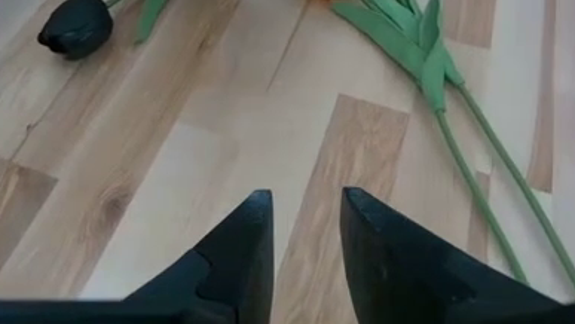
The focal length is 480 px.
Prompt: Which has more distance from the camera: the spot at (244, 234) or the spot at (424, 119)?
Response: The spot at (424, 119).

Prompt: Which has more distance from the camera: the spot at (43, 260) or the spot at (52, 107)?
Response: The spot at (52, 107).

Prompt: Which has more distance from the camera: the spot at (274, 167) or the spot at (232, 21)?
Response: The spot at (232, 21).

